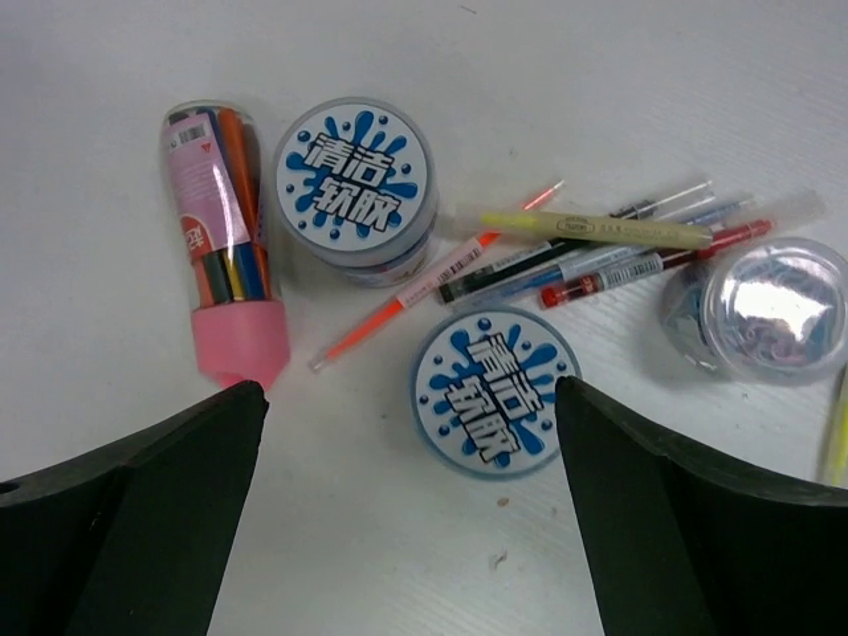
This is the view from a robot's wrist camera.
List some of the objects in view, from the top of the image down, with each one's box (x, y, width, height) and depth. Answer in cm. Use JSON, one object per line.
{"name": "clear plastic jar", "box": [274, 98, 165, 188], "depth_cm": 19.7}
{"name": "orange pen", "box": [217, 107, 53, 190], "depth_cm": 23.5}
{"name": "blue pen", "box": [196, 107, 69, 192], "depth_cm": 23.0}
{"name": "black pen", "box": [439, 176, 275, 127], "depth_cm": 25.5}
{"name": "orange pen", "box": [310, 180, 254, 192], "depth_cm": 25.5}
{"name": "red pen", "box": [541, 192, 283, 117], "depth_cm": 24.9}
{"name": "blue pen", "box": [450, 196, 303, 114], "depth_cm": 24.9}
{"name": "yellow pen", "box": [477, 211, 236, 38], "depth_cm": 24.3}
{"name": "clear plastic jar", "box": [660, 237, 188, 149], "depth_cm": 20.6}
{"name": "yellow pen", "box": [221, 246, 24, 55], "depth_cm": 22.7}
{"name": "orange pen", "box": [192, 258, 23, 51], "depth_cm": 22.7}

